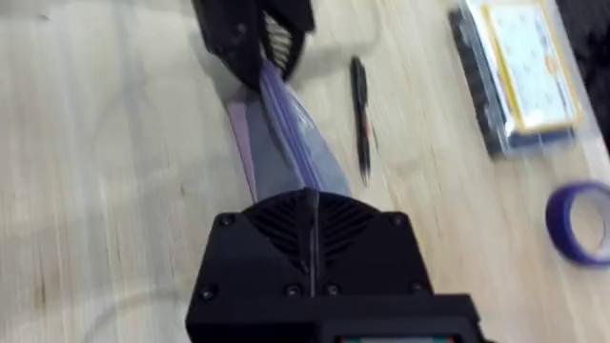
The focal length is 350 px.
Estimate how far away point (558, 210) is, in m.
0.403
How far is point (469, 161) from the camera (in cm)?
41.0
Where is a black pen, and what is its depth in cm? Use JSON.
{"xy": [358, 72], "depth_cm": 39.2}
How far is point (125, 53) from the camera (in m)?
0.352
